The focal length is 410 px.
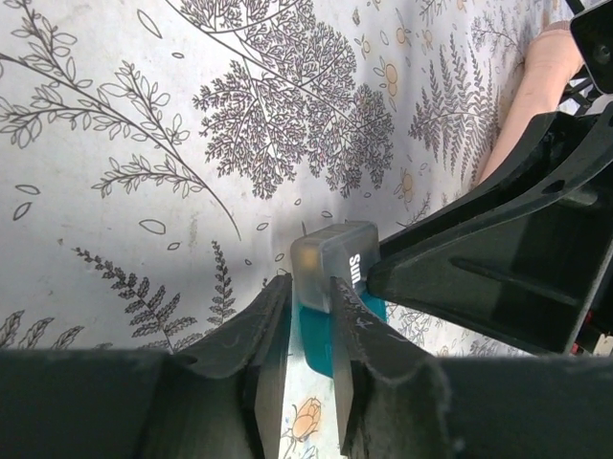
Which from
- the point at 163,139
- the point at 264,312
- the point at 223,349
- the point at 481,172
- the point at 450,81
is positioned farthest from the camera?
the point at 481,172

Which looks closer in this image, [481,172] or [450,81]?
[450,81]

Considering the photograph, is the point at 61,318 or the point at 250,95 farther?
the point at 250,95

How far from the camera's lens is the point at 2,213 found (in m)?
0.097

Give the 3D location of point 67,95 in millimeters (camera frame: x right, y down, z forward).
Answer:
(-61, -35, 106)

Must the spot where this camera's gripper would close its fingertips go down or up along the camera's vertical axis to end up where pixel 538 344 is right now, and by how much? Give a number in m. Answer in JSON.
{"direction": "down", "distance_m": 0.025}

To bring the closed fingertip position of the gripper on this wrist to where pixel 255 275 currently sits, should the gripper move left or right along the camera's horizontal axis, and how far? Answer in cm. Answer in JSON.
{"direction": "left", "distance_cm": 2.0}

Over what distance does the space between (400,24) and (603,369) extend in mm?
227

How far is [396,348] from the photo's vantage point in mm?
81

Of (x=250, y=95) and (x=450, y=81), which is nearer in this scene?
(x=250, y=95)

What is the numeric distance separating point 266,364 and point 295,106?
4.62 inches

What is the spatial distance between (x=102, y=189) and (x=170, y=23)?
2.17 inches

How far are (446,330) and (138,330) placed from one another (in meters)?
0.227

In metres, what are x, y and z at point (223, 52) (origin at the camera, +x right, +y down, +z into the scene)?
(-0.028, -0.060, 0.140)

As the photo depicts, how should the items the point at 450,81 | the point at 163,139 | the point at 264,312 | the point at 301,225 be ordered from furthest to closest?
the point at 450,81
the point at 301,225
the point at 163,139
the point at 264,312

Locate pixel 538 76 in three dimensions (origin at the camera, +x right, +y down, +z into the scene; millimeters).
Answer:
(197, -129, 343)

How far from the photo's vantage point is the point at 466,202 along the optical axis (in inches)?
7.40

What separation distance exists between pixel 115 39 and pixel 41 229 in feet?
0.181

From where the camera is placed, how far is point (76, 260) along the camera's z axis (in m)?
0.110

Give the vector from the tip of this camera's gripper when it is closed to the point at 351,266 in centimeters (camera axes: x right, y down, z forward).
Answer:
(1.7, -0.6, 1.5)

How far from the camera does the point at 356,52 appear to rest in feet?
0.639

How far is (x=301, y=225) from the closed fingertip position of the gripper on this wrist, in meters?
0.033

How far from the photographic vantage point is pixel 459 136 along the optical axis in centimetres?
28.5

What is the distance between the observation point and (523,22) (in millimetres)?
378

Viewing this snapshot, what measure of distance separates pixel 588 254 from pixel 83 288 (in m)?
0.172

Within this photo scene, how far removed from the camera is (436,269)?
0.163m

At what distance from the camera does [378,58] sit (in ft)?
0.684
